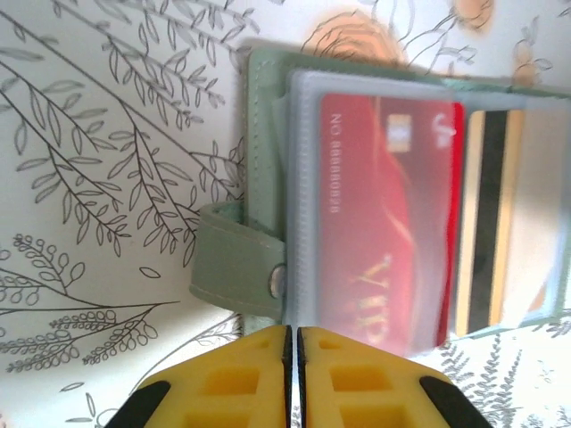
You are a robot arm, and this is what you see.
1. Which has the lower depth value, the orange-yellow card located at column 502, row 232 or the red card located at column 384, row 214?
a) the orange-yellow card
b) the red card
b
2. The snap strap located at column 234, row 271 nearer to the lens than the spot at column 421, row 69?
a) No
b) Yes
b
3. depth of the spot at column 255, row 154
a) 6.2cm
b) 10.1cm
b
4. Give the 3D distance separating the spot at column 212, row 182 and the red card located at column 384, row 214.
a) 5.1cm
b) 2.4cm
a
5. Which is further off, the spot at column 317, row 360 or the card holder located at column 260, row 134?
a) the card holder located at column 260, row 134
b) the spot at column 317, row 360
a
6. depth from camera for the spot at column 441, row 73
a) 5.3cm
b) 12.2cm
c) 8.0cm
b
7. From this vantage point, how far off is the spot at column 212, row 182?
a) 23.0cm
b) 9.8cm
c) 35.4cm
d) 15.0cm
b
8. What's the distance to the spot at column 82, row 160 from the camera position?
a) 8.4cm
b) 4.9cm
a
